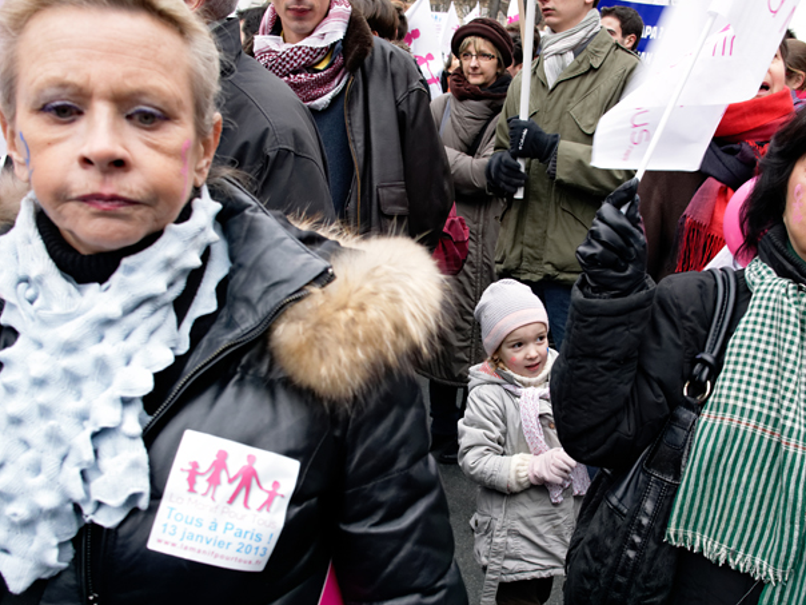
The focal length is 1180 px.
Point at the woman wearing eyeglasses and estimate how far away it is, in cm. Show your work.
Pixel: (473, 206)
Opposite edges: (449, 462), (485, 18)
Span in pixels = √((485 − 449)² + (462 − 18)²) = 445 px
Physical span ≈ 152.1 cm
Depth = focal length × physical span ÷ span in pixels = 1180 × 152.1 ÷ 445 = 403.3 cm
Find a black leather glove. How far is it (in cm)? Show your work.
Pixel: (615, 246)
Opposite edges: (607, 297), (627, 180)
Span in pixels = √((627 − 607)² + (297 − 180)²) = 119 px
Physical span ≈ 18.2 cm
Depth = focal length × physical span ÷ span in pixels = 1180 × 18.2 ÷ 119 = 180.5 cm
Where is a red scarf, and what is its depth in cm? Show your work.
Pixel: (719, 194)
Opposite edges: (677, 273), (785, 88)
Span in pixels = √((785 − 677)² + (273 − 88)²) = 214 px
Physical span ≈ 55.9 cm
Depth = focal length × physical span ÷ span in pixels = 1180 × 55.9 ÷ 214 = 308.2 cm
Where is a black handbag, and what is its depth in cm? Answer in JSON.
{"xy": [639, 512], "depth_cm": 189.4}
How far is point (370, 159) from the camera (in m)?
2.903
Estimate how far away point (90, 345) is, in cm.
158.0
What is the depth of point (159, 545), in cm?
154.1
